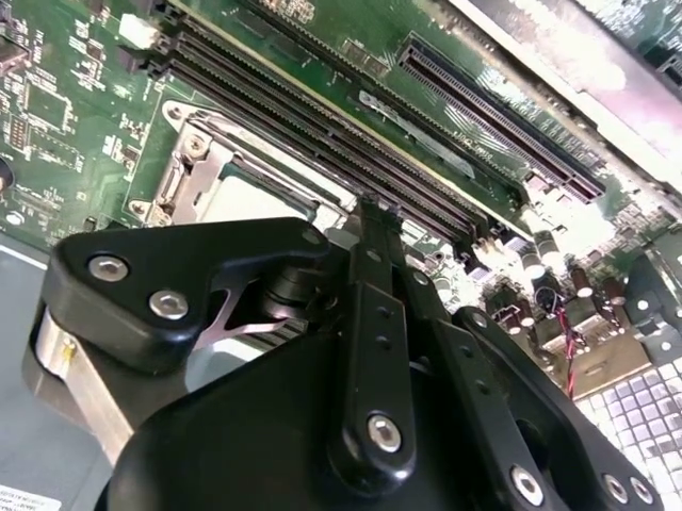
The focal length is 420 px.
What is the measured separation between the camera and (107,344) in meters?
0.070

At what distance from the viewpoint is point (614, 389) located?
18.0 centimetres

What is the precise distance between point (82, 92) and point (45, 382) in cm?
12.6

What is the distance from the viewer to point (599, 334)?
0.629 ft

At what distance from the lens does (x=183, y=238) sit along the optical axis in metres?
0.089

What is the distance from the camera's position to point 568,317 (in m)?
0.199

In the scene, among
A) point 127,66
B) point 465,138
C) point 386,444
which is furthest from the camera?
point 465,138

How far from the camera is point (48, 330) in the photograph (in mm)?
74

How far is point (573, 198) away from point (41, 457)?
0.789ft

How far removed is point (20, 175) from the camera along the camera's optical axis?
0.190 meters

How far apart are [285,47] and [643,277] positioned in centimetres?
17.3

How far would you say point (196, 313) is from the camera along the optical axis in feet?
0.242

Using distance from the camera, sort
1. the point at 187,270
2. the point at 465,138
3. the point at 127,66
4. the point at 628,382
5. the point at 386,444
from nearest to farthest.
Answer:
the point at 386,444, the point at 187,270, the point at 127,66, the point at 465,138, the point at 628,382

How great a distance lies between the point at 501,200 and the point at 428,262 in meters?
0.057

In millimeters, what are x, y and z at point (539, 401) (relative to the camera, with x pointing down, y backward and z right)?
(33, -94, 45)

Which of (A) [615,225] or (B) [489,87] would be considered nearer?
(B) [489,87]

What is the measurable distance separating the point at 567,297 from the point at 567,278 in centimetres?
1.2

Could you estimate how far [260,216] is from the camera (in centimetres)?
18.0

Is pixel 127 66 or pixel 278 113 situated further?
pixel 278 113

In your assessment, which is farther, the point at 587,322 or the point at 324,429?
the point at 587,322

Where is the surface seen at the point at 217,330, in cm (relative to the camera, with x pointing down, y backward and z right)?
(1.7, -9.6, -2.7)

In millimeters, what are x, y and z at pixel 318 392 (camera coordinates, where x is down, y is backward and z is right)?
(24, -73, -4)
